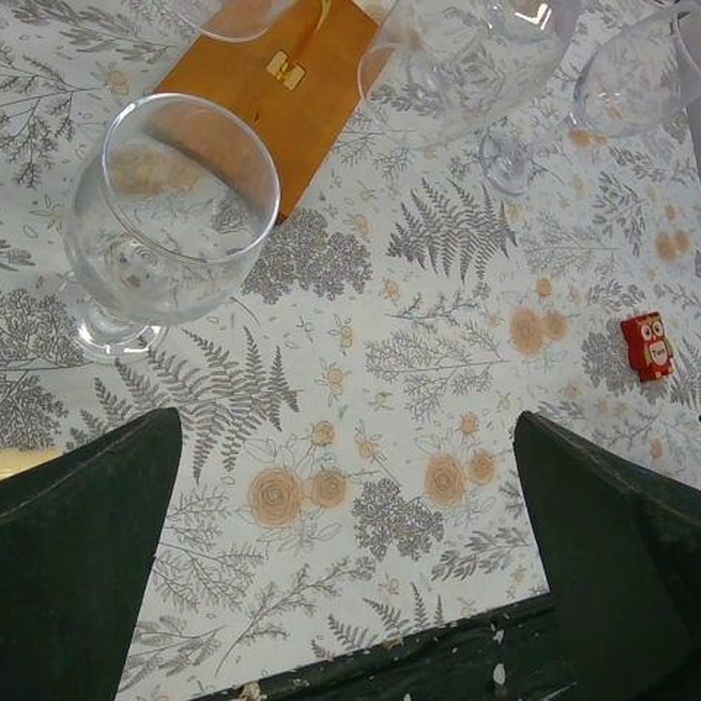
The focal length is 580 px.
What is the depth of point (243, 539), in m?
0.38
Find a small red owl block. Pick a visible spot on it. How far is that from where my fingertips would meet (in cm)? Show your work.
Where the fingertips would meet: pixel (348, 425), depth ≈ 14.9 cm
Small red owl block: pixel (649, 346), depth ≈ 60.6 cm
Forward = object depth - fingertip depth = 60.6 - 14.9 = 45.7 cm
Right of the fingertips ≈ 31.6 cm
Down from the fingertips ≈ -2.7 cm
Straight-line distance = √(forward² + right² + down²) = √(45.7² + 31.6² + (-2.7)²) = 55.6 cm
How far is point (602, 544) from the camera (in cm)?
9.9
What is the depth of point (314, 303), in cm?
43.5
